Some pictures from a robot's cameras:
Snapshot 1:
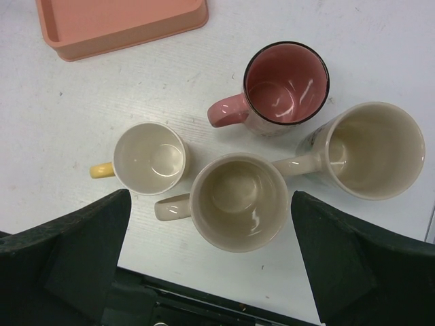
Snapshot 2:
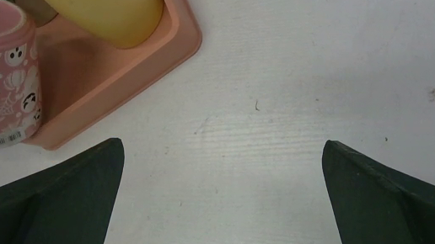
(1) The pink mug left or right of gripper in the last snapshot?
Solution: left
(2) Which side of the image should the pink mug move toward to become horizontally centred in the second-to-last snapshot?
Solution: left
